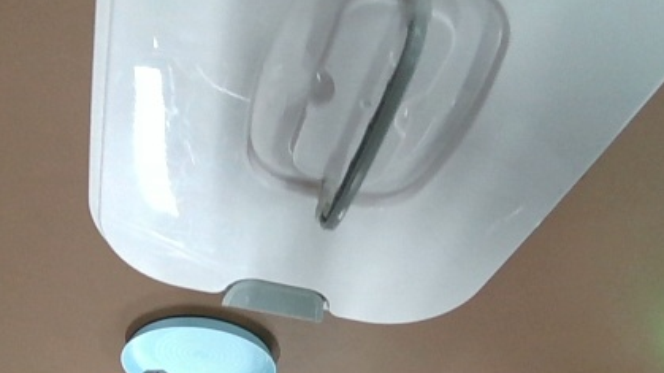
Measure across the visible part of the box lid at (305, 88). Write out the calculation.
Actual size ≈ 24.5 cm
Edge pixels: (92, 88), (655, 88)
Size in the image = 655 - 92 = 563 px
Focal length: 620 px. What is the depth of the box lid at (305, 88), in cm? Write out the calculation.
Depth = focal length × actual size / size in the image = 620 × 24.5 / 563 = 27.0 cm
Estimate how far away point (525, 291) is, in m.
0.612
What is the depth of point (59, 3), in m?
0.404
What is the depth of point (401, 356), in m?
0.716
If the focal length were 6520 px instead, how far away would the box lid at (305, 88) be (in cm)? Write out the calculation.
Depth = focal length × actual size / size in the image = 6520 × 24.5 / 563 = 283.7 cm
